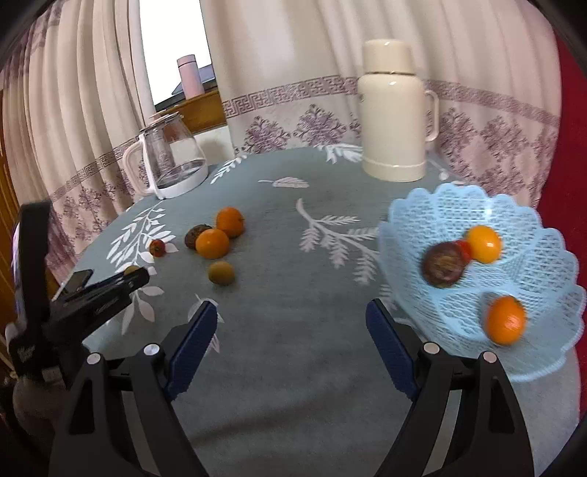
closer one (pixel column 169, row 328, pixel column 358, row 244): Pixel column 169, row 328.
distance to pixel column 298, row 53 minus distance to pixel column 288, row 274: 197mm.
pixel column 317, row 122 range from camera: 537mm.
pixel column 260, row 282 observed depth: 221mm.
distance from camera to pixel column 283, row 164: 464mm.
